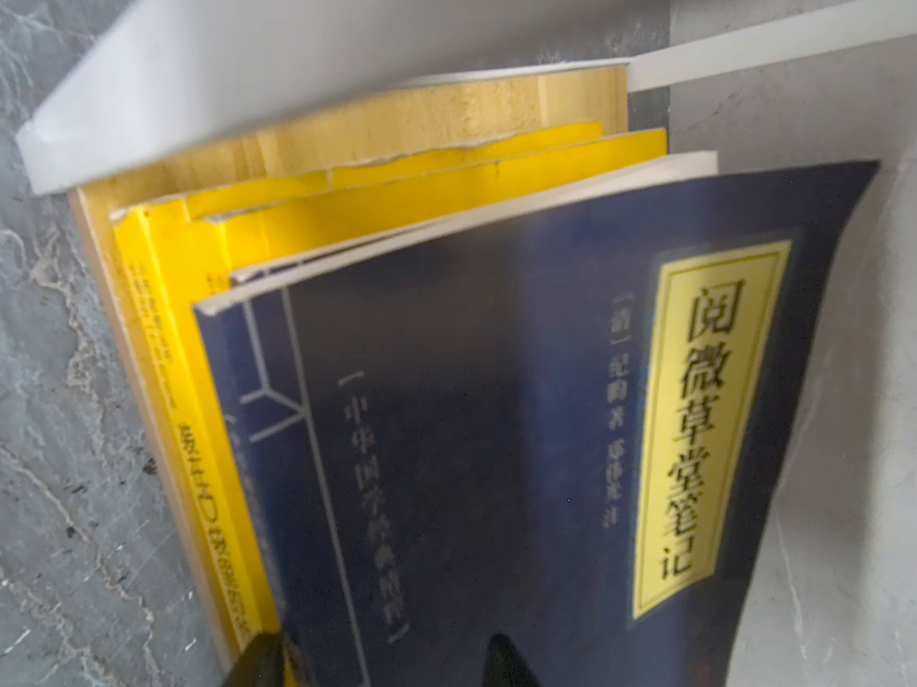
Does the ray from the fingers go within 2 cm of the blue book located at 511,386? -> no
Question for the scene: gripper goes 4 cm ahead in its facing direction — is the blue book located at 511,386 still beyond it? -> no
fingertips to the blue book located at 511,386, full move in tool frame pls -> 2.5 cm right / 3.7 cm up / 2.4 cm forward
